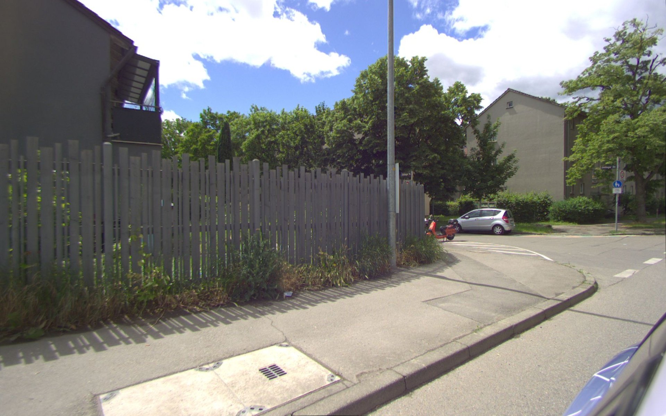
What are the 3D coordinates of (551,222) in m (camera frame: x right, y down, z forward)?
(16.72, 1.32, 25.84)

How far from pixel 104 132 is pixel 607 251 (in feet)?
54.1

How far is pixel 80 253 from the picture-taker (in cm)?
384

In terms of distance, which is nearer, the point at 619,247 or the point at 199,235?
the point at 199,235

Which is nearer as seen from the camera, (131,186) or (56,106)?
(131,186)

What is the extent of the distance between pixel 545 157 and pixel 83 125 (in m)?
33.7

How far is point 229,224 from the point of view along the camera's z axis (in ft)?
16.1

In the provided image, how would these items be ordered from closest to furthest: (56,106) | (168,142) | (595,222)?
(56,106), (595,222), (168,142)

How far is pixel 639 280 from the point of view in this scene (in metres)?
7.05

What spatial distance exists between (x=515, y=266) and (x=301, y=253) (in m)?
5.13

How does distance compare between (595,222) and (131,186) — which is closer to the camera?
(131,186)

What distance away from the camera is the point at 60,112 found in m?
9.23

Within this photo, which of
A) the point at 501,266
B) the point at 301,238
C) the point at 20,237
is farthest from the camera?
the point at 501,266

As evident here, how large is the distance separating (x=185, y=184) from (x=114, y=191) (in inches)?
31.7

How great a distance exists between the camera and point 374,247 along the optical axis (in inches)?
263

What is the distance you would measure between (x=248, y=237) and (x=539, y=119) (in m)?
33.8

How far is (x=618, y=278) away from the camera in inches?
290

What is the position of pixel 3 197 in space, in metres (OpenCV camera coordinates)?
(-3.28, -0.07, 3.48)

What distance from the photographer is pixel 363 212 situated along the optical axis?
22.6 ft

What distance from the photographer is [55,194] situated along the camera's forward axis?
12.3ft

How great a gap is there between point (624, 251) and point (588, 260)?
315 centimetres

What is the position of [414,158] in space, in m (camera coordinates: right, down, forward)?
(6.46, -3.29, 25.90)

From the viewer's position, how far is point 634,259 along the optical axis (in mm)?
9998
